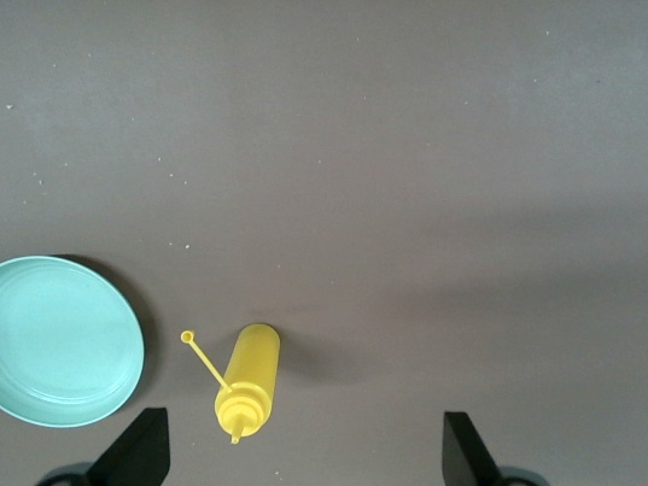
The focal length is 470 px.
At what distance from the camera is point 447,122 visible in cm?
47.5

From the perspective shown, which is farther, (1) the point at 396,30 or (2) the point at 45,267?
(2) the point at 45,267

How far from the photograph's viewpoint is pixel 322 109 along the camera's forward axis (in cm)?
47.5

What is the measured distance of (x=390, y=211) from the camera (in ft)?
1.622

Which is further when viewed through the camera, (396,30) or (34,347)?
(34,347)

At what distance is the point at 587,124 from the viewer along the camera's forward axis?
0.471 m

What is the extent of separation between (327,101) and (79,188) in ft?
0.905

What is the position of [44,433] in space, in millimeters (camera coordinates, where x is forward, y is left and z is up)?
(562, 334, -228)

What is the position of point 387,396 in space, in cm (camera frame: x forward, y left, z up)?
(54.0, -7.5, -17.9)

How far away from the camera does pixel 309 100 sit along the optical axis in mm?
474

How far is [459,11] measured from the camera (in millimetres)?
453

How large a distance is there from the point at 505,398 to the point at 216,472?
1.178ft

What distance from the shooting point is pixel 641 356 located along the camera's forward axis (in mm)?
523

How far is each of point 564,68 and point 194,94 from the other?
0.373m

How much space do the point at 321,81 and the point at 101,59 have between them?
0.219m

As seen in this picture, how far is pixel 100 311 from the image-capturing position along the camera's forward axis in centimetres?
51.9

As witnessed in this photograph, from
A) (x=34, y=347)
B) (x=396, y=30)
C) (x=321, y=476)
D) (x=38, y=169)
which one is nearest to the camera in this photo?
(x=396, y=30)

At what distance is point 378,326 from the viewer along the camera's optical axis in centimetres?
52.2

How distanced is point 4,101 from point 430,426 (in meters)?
0.581

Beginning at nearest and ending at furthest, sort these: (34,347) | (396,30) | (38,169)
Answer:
(396,30), (38,169), (34,347)

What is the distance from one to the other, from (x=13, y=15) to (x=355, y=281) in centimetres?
43.0

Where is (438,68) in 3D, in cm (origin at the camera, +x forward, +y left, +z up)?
(46.4, -11.5, 17.5)

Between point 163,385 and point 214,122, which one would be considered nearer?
point 214,122
